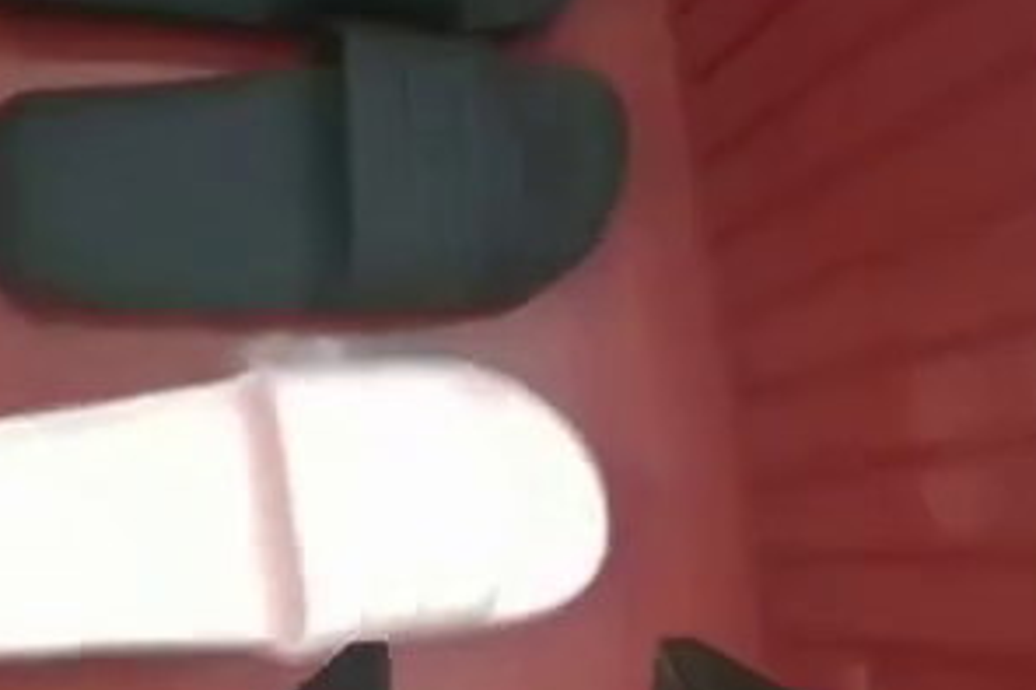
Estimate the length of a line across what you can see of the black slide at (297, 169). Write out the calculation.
Actual size ~ 8.4 cm
Opposite edges: (297, 71), (297, 313)
Apparent size = 313 - 71 = 242 px
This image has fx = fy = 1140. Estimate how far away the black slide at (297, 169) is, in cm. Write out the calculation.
Depth = focal length * actual size / apparent size = 1140 * 8.4 / 242 = 39.6 cm
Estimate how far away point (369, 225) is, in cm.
37.9
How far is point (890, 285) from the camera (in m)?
0.35
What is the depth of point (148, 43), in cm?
41.6
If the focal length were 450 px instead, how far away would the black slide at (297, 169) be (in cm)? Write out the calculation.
Depth = focal length * actual size / apparent size = 450 * 8.4 / 242 = 15.6 cm
